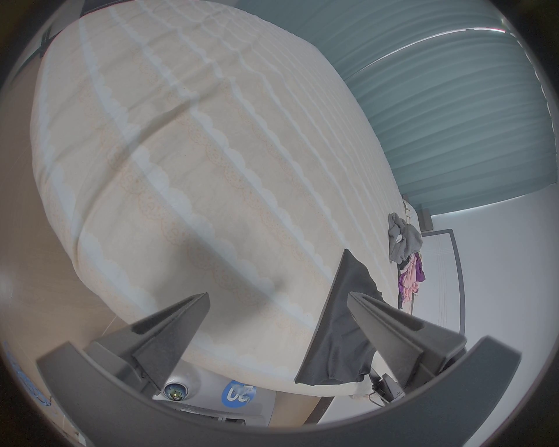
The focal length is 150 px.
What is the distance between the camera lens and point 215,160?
135 mm

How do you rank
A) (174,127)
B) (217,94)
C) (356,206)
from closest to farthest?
1. (174,127)
2. (217,94)
3. (356,206)

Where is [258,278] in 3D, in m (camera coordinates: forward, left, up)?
(0.146, 0.020, -0.054)

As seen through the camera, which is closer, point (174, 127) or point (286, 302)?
point (174, 127)

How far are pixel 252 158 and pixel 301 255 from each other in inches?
5.20

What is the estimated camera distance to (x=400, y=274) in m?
0.591

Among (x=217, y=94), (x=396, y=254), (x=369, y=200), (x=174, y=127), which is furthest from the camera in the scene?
(x=396, y=254)

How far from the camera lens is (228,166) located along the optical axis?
14.4 cm

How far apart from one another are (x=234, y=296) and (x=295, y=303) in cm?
8.1

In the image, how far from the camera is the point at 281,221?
0.580 feet

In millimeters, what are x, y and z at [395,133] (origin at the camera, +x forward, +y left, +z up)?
(1048, -1077, 837)

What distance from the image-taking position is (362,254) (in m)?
0.312

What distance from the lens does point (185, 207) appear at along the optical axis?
0.113 meters

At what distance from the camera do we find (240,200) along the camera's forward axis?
0.483 ft

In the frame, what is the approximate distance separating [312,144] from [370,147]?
0.593 meters

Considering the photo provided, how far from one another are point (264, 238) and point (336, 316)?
159 mm

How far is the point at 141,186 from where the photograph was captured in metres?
0.091

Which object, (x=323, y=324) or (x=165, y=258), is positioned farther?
(x=323, y=324)

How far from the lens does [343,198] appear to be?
0.959ft

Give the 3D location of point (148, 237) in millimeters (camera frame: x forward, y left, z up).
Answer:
(91, 98, -10)

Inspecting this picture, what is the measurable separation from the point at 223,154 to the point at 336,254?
8.63 inches

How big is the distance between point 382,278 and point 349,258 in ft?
0.918

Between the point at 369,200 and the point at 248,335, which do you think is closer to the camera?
the point at 248,335
